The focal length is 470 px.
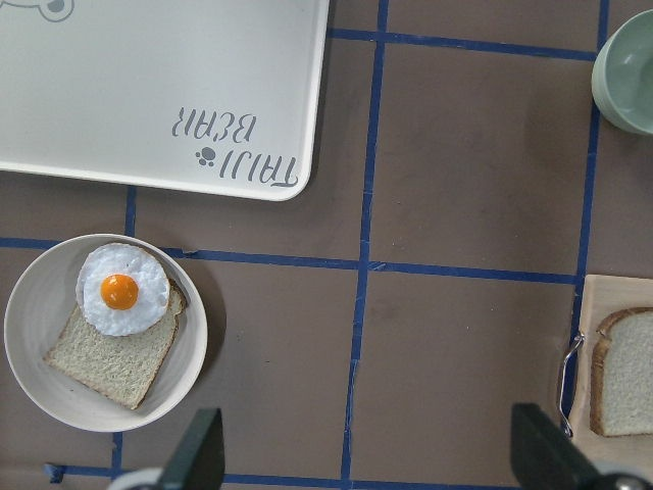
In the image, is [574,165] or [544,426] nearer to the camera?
[544,426]

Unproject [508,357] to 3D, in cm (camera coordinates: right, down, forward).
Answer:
(19.4, 12.2, 51.3)

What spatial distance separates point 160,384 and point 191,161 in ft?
0.757

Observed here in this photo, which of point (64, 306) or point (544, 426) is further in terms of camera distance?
point (64, 306)

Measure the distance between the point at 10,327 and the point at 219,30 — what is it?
0.362m

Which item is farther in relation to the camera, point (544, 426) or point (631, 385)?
point (631, 385)

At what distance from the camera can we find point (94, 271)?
0.465 m

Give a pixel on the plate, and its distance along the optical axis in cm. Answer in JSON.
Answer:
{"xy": [31, 316], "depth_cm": 47.5}

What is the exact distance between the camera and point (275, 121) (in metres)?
0.490

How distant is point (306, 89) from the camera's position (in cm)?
48.9

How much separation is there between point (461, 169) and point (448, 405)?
25.3 centimetres

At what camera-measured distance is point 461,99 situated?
49.8 cm

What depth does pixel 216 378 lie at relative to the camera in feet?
1.642

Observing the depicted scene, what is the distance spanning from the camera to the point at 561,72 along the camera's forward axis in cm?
50.0

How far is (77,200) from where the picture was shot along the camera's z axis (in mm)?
487

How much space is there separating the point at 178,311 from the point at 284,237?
13.1cm

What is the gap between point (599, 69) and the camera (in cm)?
46.6

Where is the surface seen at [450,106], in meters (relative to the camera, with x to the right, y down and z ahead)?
(0.128, -0.145, 0.497)
